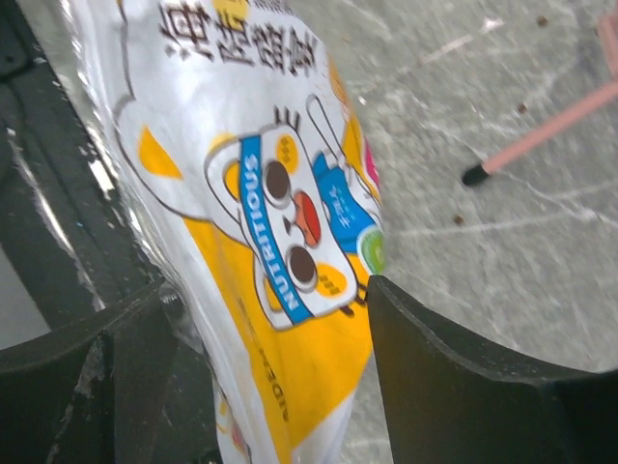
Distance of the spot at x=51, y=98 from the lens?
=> 38.0 cm.
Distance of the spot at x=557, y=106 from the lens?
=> 46.2 cm.
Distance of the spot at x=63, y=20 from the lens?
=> 37.9 cm.
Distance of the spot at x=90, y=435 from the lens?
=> 7.9 cm.
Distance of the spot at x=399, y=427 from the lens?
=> 10.9 cm.
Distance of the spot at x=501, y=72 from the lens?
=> 45.0 cm.
